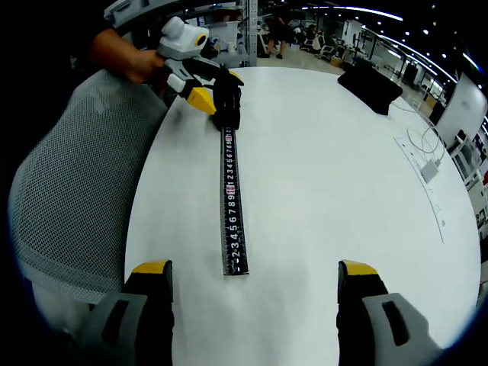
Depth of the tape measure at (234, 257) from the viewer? 15.1 centimeters or so.
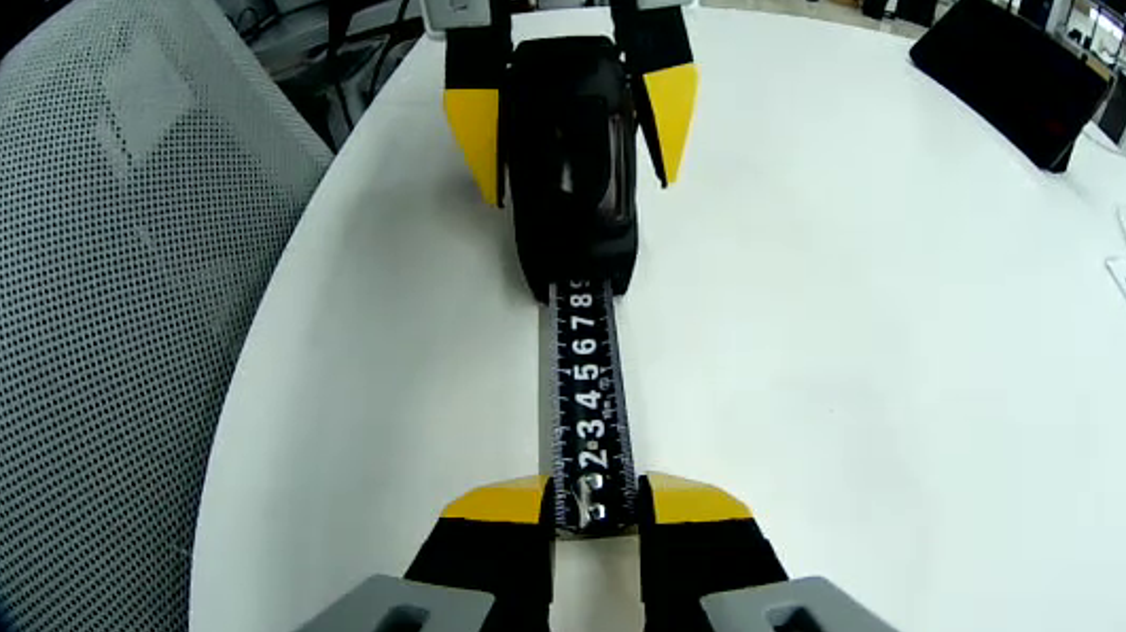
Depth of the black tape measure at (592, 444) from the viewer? 12.6 centimeters or so.
